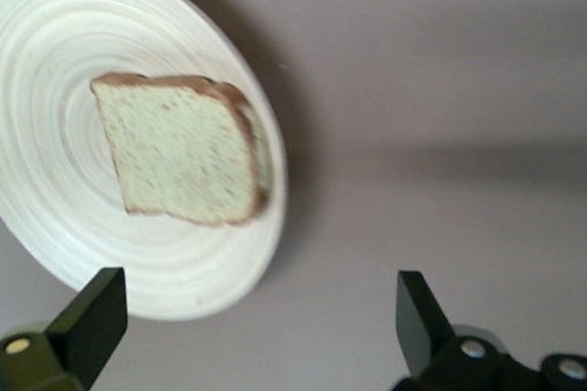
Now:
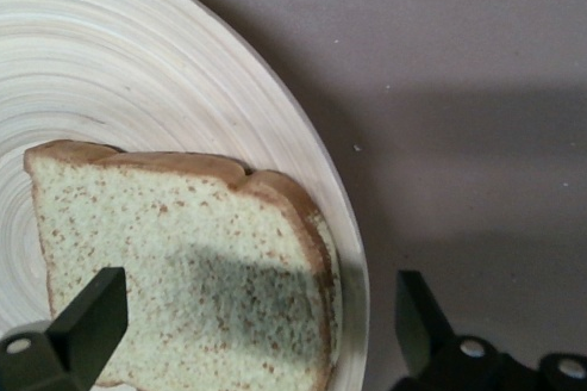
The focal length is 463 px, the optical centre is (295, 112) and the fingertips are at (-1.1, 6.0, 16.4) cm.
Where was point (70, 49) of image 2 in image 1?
[107, 18]
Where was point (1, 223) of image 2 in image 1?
[83, 124]
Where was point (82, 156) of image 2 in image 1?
[122, 81]
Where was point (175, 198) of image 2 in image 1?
[172, 101]
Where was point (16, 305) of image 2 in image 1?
[97, 174]
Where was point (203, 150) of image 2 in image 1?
[188, 73]
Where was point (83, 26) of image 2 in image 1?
[113, 4]
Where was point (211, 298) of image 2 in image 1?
[197, 156]
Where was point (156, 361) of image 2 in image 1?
[175, 196]
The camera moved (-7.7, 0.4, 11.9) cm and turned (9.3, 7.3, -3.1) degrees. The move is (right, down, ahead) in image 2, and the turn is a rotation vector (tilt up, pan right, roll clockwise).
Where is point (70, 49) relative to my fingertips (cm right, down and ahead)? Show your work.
In image 1: (107, 18)
Lens distortion: small
With the camera's turn undone = (107, 18) rotated by (-9.3, -7.3, 3.1) degrees = (43, 79)
Disparity in y = 79 - 49 = 30 px
Pixels from centre = 79 - 112 = -33 px
Depth = (focal length · move down - pixels from centre · move ahead) / disparity = (463 · 0.4 - (-33) · 11.9) / 30 = (185.2 - (-392.7)) / 30 = 577.9 / 30 = 19.3 cm
Right of the camera = (x - centre x) · depth / focal length = (70 - 295) · 19.3 / 463 = -9.4 cm
Down from the camera = (y - centre y) · depth / focal length = (49 - 112) · 19.3 / 463 = -2.6 cm
From the fingertips = (right, down, depth) - fingertips = (-9.4, -2.6, 19.3) - (-1.1, 6.0, 16.4) = (-8.3, -8.6, 2.9) cm
Between the fingers? no
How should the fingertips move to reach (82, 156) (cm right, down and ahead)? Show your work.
In image 1: (122, 81)
Lens distortion: small, but the point shifts too little to triangulate reliably
Estimated depth ≈ 19.5 cm
Right of the camera = (x - centre x) · depth / focal length = (82 - 295) · 19.5 / 463 = -9.0 cm
Down from the camera = (y - centre y) · depth / focal length = (156 - 112) · 19.5 / 463 = 1.9 cm
From the fingertips = (right, down, depth) - fingertips = (-9.0, 1.9, 19.5) - (-1.1, 6.0, 16.4) = (-7.9, -4.1, 3.1) cm
Between the fingers? no
